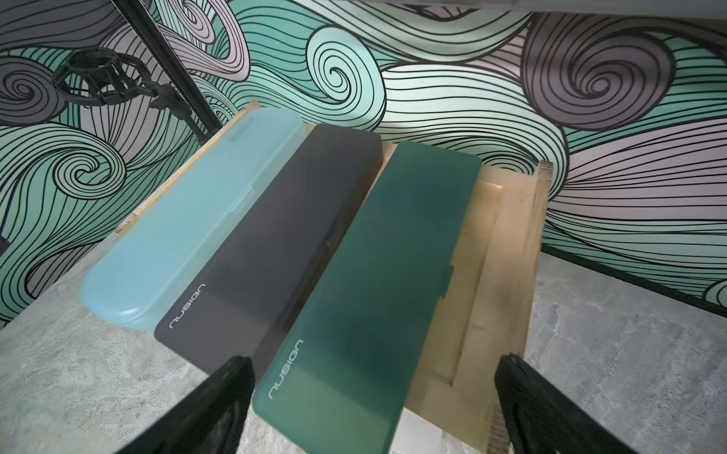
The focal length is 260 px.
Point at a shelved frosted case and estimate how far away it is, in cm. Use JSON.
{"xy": [329, 396], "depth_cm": 13.5}
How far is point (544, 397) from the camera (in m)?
0.07
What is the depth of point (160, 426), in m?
0.06
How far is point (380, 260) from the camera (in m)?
0.17
